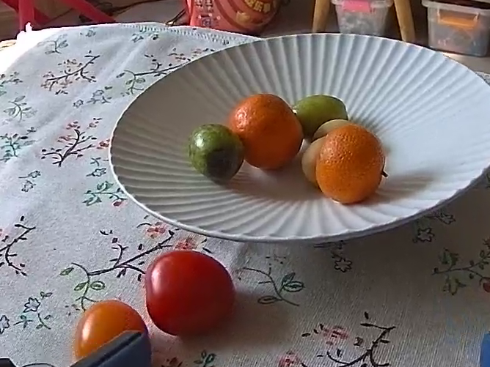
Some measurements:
in the image, relative to the red tomato at <187, 285>, is the orange at <265, 122> left or right?
Right.

Assuming the green fruit at <216, 149> stays put, should the red tomato at <187, 285> be carried down or up in the picture to reach it?
Up.

To get to the red tomato at <187, 285>, does the orange at <265, 122> need to travel up or down in the frame?
Down.

Does the green fruit at <216, 149> measure narrower than 4 centimeters? (Y/N)
Y.

Is the red tomato at <187, 285> narrow enough to fit in a gripper that opens to 7 centimeters? (Y/N)
Y.

Does the orange at <265, 122> have a width larger than 5 centimeters? (Y/N)
N.

